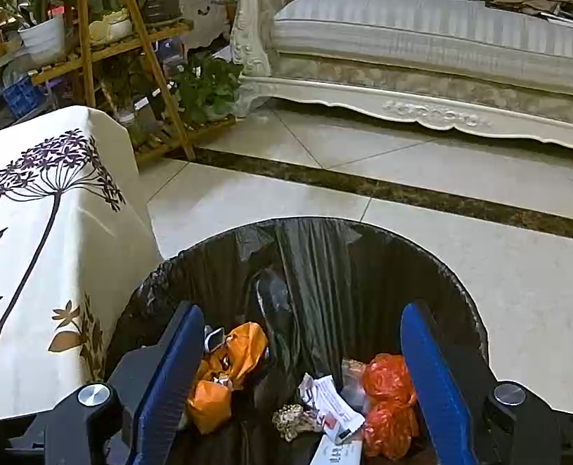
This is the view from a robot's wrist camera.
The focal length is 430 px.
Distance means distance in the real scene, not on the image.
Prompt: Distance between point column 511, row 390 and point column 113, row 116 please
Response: 1.52m

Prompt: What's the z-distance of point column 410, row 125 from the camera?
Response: 1.60m

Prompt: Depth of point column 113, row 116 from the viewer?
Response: 1.38m

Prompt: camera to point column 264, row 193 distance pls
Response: 1.36m

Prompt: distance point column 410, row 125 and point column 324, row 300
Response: 1.38m

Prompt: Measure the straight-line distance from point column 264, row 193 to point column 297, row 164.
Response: 0.19m

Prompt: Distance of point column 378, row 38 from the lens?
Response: 1.32m

